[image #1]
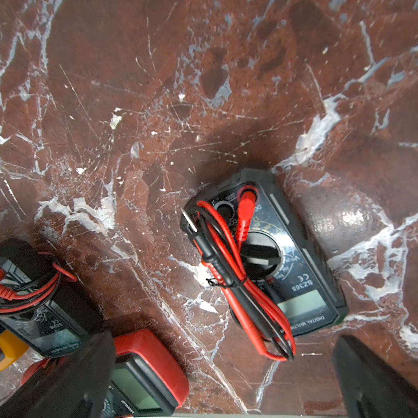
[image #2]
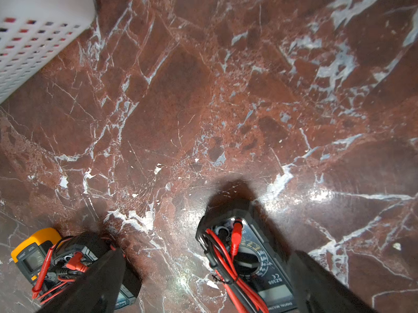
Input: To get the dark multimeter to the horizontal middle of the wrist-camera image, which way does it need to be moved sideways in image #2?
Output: Right.
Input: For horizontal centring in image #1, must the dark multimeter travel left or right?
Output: Left.
